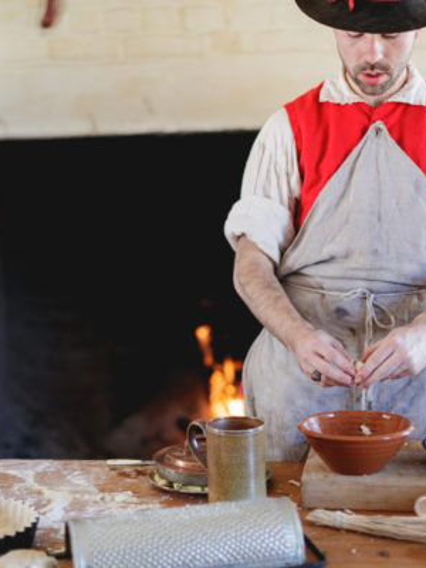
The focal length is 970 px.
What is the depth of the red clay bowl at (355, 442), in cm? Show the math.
Edge pixels: (298, 427), (413, 427)
True size ≈ 21.9 cm
Size in pixels = 413 - 298 = 115 px
Distance from the camera = focal length * true size / size in pixels = 970 * 21.9 / 115 = 184.7 cm
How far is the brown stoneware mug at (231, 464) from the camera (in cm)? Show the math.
Edge pixels: (226, 416), (226, 501)
True size ≈ 15.3 cm
Size in pixels = 501 - 416 = 85 px
Distance from the camera = focal length * true size / size in pixels = 970 * 15.3 / 85 = 174.6 cm
